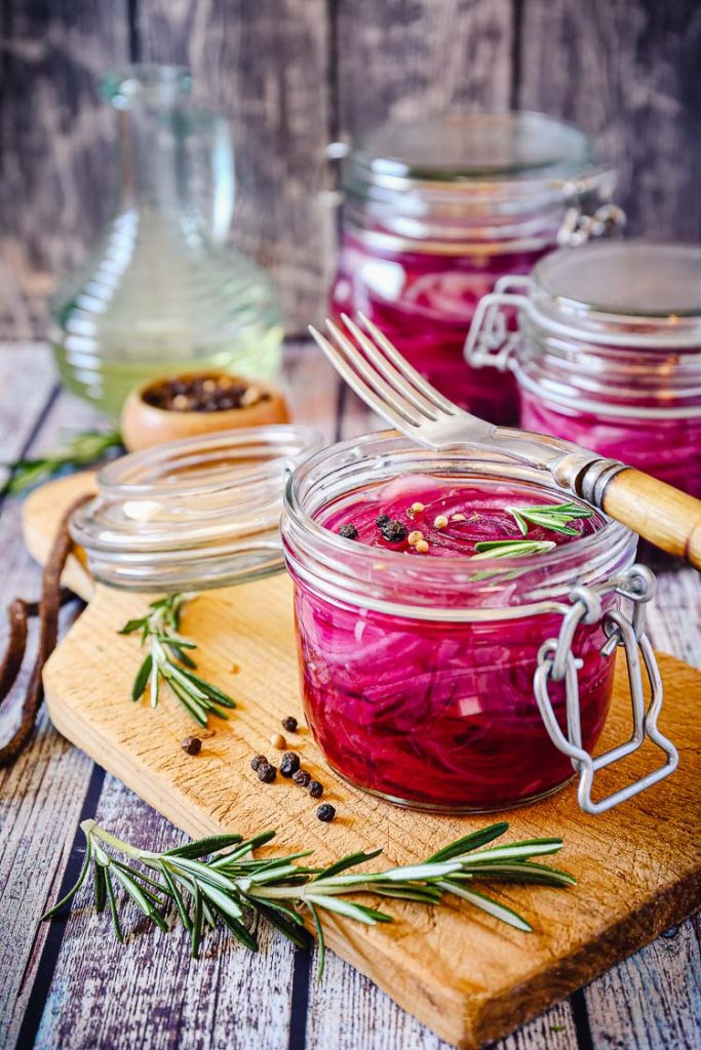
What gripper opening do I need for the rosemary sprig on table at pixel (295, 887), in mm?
38 millimetres
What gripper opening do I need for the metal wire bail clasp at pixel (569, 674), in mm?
33 millimetres
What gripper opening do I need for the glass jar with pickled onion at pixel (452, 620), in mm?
97 millimetres
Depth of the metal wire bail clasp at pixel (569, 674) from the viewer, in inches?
I'd say 18.9 inches.
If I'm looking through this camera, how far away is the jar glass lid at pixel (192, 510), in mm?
About 615 millimetres from the camera.
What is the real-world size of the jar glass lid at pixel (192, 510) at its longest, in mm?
Maybe 84 millimetres.
